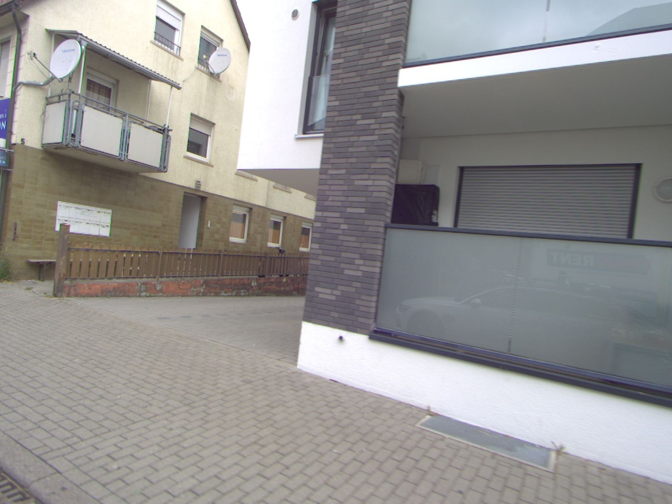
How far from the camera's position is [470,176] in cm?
607

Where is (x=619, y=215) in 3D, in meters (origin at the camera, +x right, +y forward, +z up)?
(3.46, 5.12, 0.43)

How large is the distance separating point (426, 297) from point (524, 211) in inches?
89.1

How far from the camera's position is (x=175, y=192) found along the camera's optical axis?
1278 centimetres

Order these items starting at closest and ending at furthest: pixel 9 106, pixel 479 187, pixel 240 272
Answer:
1. pixel 479 187
2. pixel 9 106
3. pixel 240 272

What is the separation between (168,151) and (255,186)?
12.9ft

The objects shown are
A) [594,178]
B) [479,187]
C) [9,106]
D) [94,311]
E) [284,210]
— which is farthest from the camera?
[284,210]

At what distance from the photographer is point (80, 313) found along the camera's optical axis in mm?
6980

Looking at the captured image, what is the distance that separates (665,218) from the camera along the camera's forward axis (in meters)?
4.78

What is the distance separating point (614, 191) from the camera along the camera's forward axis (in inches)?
204

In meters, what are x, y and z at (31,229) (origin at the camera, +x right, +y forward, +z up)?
(-7.05, 9.51, 0.49)

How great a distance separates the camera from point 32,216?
9514mm

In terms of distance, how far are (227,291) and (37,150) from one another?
5577mm

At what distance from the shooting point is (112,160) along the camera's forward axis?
9929 mm

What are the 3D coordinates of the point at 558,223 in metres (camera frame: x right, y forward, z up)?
(2.90, 5.45, 0.36)

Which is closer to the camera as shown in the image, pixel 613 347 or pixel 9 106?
pixel 613 347

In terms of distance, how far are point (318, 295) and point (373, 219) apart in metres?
1.11

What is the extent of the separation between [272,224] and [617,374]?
17.1 meters

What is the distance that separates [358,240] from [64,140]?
7.79 metres

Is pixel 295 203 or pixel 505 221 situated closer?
pixel 505 221

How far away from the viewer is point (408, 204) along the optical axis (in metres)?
5.80

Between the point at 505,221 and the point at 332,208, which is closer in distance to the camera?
the point at 332,208

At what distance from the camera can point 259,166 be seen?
7924 mm
